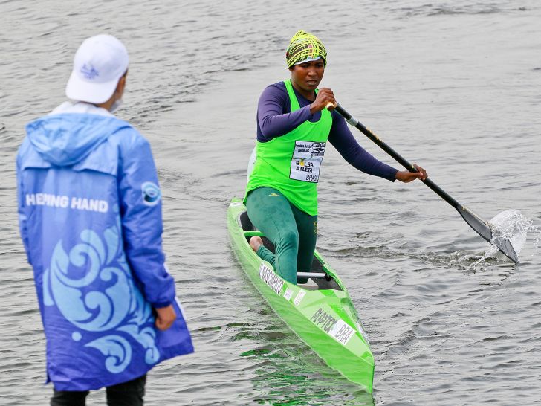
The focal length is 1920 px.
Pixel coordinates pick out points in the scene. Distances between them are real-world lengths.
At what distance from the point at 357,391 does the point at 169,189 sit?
12063 mm

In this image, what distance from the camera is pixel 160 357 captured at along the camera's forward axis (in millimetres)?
7768

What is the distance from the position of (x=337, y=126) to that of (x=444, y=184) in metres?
9.55

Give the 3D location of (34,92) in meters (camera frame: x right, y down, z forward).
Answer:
(-4.35, -2.04, 35.43)

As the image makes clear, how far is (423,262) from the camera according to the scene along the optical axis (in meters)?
19.4

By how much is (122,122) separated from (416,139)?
69.5ft

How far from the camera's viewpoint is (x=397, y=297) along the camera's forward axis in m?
17.4

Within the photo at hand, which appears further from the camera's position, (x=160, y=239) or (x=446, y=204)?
(x=446, y=204)

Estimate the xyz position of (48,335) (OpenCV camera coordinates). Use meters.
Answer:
(-0.88, 0.53, 7.61)

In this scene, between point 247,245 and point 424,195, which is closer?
point 247,245

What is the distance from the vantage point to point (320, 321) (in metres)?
14.1

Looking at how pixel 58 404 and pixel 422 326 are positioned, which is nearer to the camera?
pixel 58 404

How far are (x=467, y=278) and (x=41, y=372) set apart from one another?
592 cm

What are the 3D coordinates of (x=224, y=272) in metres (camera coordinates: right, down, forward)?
(-0.45, 0.68, 18.91)

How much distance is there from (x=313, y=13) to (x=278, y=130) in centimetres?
3185

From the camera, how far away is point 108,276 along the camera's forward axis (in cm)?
749

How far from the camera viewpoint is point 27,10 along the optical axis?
4737cm

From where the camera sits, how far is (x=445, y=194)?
726 inches

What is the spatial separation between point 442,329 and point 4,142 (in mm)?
14697

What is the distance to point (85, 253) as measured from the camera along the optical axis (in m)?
7.48

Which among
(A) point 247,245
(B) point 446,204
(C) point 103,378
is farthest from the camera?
(B) point 446,204

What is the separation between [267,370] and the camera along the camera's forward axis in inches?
550

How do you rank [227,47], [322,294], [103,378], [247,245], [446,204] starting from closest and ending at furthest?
[103,378] < [322,294] < [247,245] < [446,204] < [227,47]
